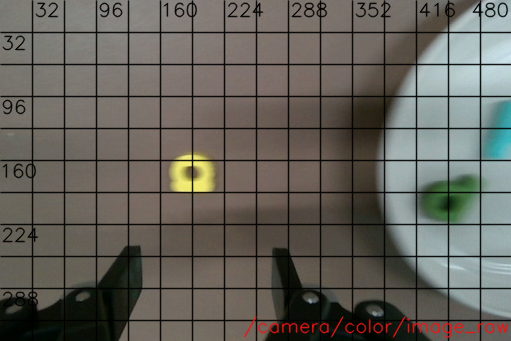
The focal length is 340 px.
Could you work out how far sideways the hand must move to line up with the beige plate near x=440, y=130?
Probably 0.13 meters right.
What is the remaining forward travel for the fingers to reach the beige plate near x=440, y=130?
0.04 meters more.
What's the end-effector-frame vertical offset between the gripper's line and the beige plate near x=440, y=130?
0.06 meters up relative to the gripper axis.
